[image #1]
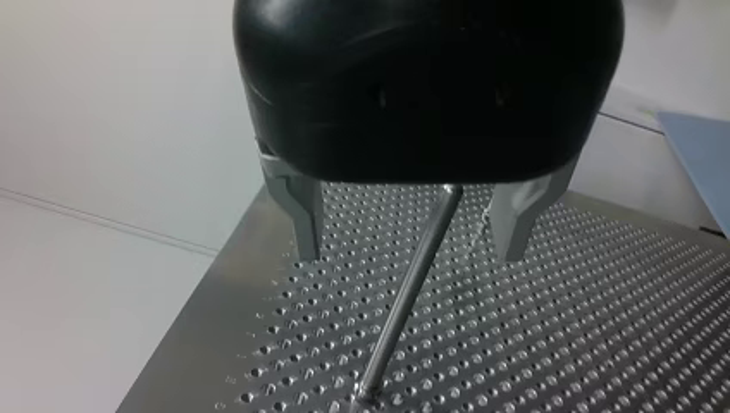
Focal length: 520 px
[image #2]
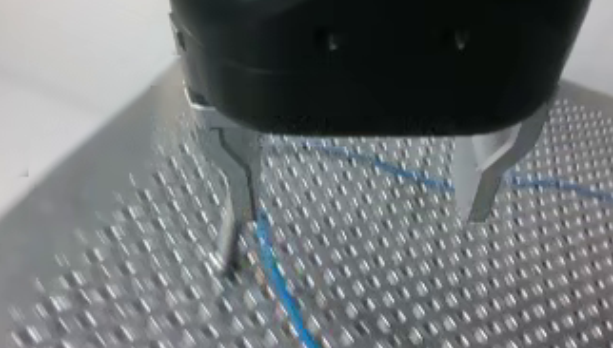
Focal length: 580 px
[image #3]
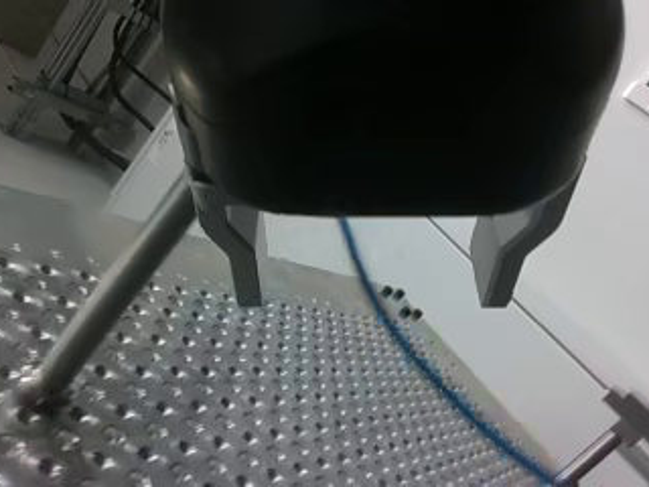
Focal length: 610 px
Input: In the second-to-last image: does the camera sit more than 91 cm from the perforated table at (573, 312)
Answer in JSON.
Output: {"result": false}
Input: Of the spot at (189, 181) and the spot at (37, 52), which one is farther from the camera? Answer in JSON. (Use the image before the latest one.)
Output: {"result": "spot at (37, 52)"}
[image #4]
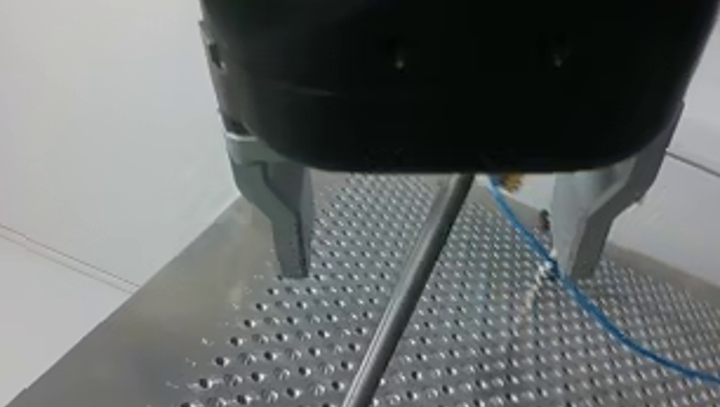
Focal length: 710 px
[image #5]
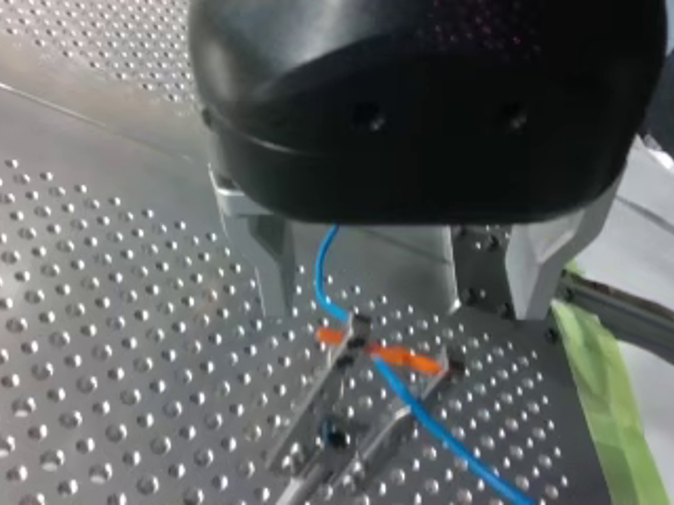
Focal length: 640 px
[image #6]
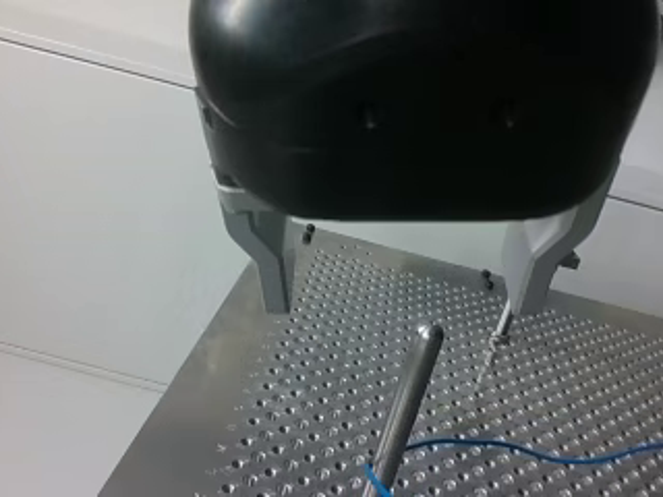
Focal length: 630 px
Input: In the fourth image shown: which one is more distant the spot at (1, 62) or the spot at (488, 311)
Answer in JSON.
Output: {"result": "spot at (1, 62)"}
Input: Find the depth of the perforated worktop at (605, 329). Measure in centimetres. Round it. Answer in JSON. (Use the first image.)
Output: {"result_cm": 48}
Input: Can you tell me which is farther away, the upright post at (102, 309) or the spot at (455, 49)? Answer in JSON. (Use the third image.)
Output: {"result": "upright post at (102, 309)"}
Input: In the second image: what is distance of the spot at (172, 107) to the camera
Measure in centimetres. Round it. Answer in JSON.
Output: {"result_cm": 47}
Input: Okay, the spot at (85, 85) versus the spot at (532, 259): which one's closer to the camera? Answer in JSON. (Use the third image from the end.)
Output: {"result": "spot at (532, 259)"}
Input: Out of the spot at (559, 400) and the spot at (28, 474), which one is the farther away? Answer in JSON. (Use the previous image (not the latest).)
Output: {"result": "spot at (559, 400)"}
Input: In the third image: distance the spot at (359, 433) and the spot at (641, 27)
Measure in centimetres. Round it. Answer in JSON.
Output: {"result_cm": 125}
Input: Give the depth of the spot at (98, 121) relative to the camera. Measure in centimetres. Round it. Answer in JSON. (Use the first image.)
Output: {"result_cm": 128}
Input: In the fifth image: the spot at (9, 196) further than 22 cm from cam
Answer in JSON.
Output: {"result": true}
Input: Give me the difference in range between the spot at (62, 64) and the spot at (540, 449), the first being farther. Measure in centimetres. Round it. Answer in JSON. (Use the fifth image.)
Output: {"result_cm": 9}
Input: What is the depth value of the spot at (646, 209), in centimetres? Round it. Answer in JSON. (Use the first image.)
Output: {"result_cm": 125}
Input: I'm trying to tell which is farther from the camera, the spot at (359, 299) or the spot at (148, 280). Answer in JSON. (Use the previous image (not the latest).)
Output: {"result": "spot at (359, 299)"}
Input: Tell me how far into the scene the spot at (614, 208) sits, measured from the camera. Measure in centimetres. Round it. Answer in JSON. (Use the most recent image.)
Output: {"result_cm": 113}
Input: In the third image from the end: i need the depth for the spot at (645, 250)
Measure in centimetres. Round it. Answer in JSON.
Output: {"result_cm": 120}
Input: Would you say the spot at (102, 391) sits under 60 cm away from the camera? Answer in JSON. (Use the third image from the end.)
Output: {"result": true}
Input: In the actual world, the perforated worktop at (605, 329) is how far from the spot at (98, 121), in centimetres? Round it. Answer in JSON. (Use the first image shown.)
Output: {"result_cm": 124}
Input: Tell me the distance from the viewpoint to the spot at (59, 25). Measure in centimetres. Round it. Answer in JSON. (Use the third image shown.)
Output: {"result_cm": 244}
